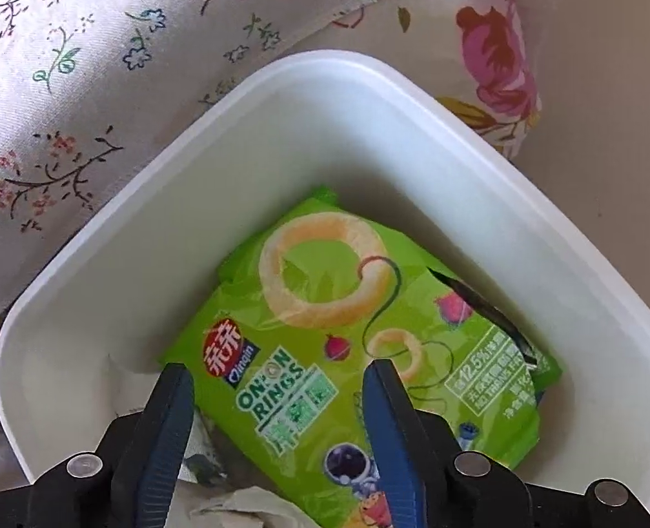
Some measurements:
farther from lens, the white bin seen at column 620, row 301 or the surface at column 112, row 320: the surface at column 112, row 320
the surface at column 65, row 255 observed depth: 6.3 inches
measured depth of the surface at column 354, row 463: 7.8 inches
estimated depth of the surface at column 350, row 24: 6.5 inches
